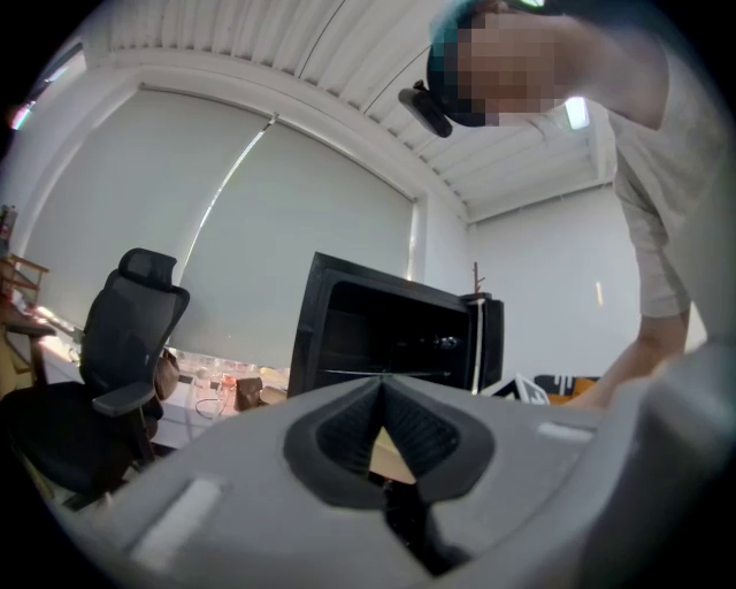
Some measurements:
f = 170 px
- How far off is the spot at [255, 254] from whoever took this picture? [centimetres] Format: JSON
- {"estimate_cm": 98}
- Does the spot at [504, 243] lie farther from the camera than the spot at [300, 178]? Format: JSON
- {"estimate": true}
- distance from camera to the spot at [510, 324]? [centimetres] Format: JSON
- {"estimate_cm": 168}
